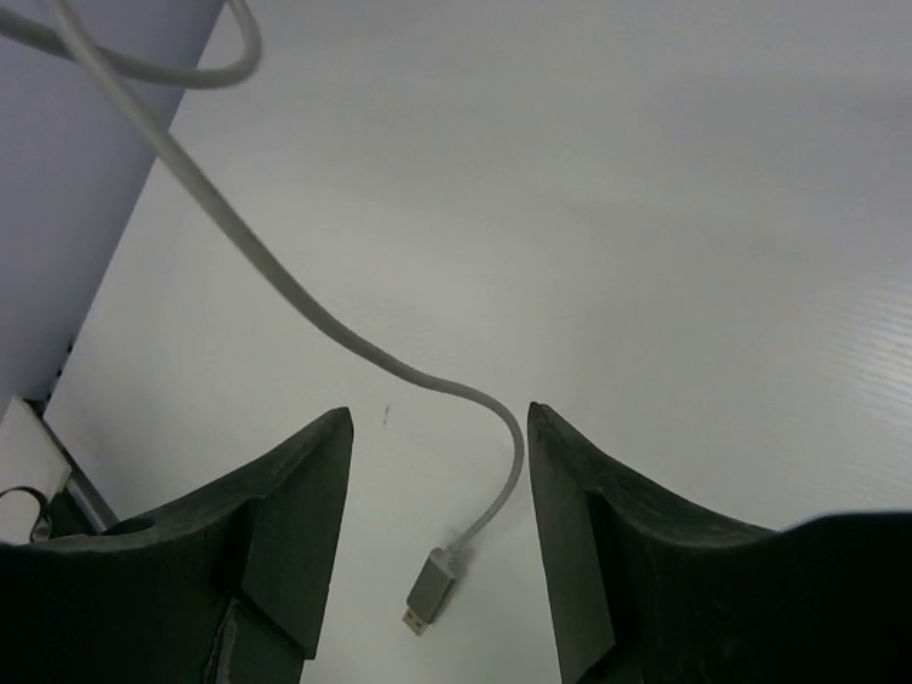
Prompt: At which pixel can you see the plug, and how far away, in centimetres? Answer in JSON.
Response: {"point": [428, 587], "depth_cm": 27.1}

